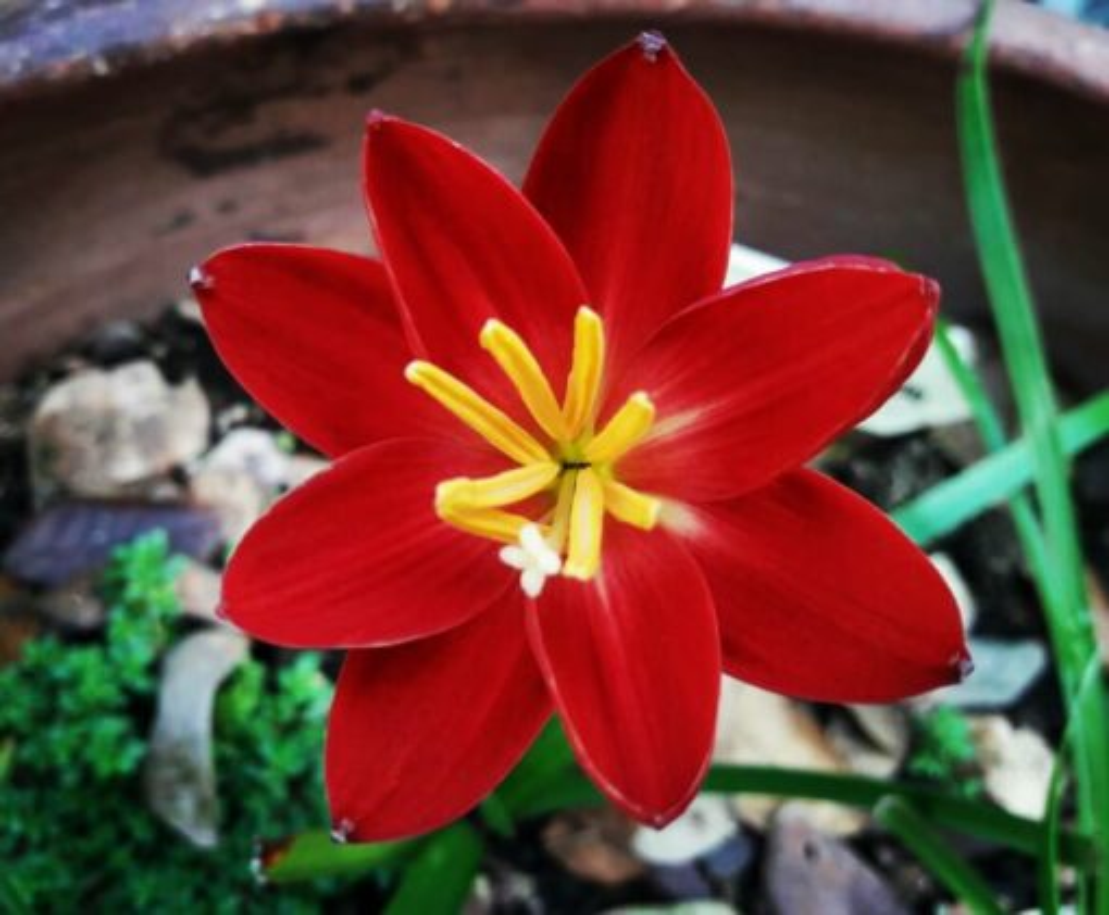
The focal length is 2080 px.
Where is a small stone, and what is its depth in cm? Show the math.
Pixel: (190, 733)
Edges: (177, 831), (203, 631)
Apparent span = √((203 − 177)² + (831 − 631)²) = 202 px
True span ≈ 2.3 cm
Depth = focal length × true span ÷ apparent span = 2080 × 2.3 ÷ 202 = 23.7 cm
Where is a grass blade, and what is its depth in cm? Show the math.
Pixel: (849, 796)
Edges: (549, 787), (1088, 844)
Apparent span = √((1088 − 549)² + (844 − 787)²) = 542 px
True span ≈ 5.3 cm
Depth = focal length × true span ÷ apparent span = 2080 × 5.3 ÷ 542 = 20.3 cm
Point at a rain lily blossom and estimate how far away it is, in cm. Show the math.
Pixel: (572, 459)
Edges: (559, 107), (638, 818)
Apparent span = √((638 − 559)² + (818 − 107)²) = 715 px
True span ≈ 5.9 cm
Depth = focal length × true span ÷ apparent span = 2080 × 5.9 ÷ 715 = 17.2 cm
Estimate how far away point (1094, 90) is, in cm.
24.5
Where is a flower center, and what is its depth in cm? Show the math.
Pixel: (544, 457)
Edges: (514, 331), (570, 577)
Apparent span = √((570 − 514)² + (577 − 331)²) = 252 px
True span ≈ 2.1 cm
Depth = focal length × true span ÷ apparent span = 2080 × 2.1 ÷ 252 = 17.3 cm
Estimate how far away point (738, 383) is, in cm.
17.0
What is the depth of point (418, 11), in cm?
23.5
